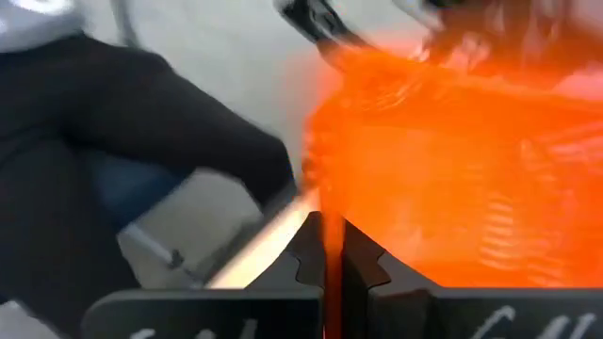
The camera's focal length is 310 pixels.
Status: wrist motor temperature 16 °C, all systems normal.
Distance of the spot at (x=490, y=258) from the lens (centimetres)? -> 17.8 centimeters
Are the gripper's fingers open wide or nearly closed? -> Nearly closed
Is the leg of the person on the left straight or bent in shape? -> Bent at the knee
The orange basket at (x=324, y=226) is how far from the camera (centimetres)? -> 9.1 centimeters
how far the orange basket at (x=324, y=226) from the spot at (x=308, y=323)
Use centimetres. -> 5.6 centimeters
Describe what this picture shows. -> A blurry view shows a black gripper at the bottom edge, a large bright orange object on the right, and a person in dark pants on the left.
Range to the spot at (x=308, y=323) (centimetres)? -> 3.5 centimeters
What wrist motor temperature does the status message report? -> 16 °C
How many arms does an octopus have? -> An octopus has eight arms.
